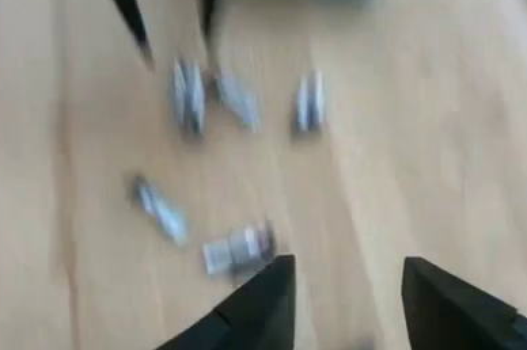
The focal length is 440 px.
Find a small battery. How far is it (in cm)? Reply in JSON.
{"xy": [241, 253], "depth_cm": 28.6}
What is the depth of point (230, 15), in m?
0.363
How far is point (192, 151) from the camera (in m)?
0.310
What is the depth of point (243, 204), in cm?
30.6
